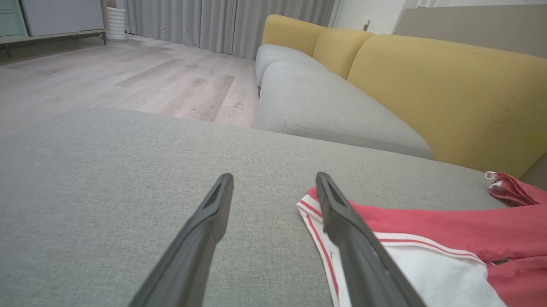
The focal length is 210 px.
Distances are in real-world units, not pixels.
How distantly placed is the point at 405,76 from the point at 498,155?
0.51m

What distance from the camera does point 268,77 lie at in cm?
116.2

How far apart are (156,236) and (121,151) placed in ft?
0.50

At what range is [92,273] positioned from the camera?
0.15 metres

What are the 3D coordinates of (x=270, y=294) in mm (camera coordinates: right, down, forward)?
(-3, 105, 164)

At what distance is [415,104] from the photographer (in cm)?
86.0

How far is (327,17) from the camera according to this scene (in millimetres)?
3150

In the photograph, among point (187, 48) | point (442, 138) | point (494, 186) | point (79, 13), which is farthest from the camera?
point (187, 48)

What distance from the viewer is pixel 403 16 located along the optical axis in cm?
149.6

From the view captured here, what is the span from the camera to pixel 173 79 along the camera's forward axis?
1.70 m

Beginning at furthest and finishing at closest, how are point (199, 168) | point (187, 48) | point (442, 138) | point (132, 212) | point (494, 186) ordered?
point (187, 48), point (442, 138), point (494, 186), point (199, 168), point (132, 212)

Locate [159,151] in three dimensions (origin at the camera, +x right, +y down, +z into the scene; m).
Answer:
(-0.156, -0.015, 0.283)

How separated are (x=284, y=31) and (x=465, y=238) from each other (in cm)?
282.2

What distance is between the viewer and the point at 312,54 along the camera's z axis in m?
2.56

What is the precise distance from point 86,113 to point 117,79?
4.763ft

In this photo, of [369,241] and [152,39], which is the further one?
[152,39]

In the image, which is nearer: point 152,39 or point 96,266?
point 96,266

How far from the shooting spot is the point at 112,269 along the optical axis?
154mm

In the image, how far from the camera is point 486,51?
0.65 m

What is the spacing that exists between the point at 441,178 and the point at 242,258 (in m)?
0.41

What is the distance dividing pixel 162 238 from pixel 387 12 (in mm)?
2260

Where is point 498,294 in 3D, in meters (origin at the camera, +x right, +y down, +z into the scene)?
(0.212, 0.126, 0.181)

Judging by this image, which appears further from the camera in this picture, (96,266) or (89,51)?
(89,51)
